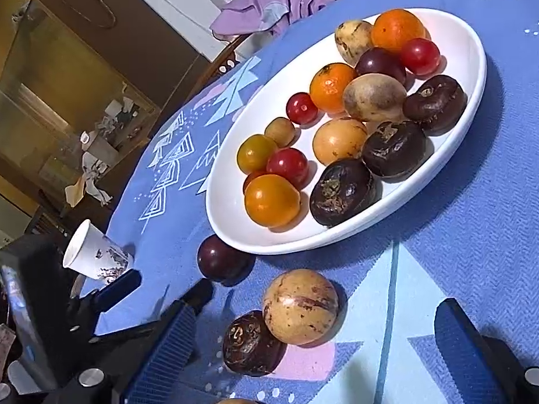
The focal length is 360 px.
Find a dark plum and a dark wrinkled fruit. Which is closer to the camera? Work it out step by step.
Dark plum: at (223, 259), depth: about 26.4 cm
Dark wrinkled fruit: at (251, 343), depth: about 20.3 cm
Comparison: 20.3 < 26.4
Closer: dark wrinkled fruit
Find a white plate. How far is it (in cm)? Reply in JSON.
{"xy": [454, 138], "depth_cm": 17.3}
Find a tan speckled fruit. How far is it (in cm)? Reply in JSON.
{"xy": [301, 307], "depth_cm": 18.5}
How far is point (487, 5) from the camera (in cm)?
27.2
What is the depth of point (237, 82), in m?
0.54
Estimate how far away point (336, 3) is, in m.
0.49
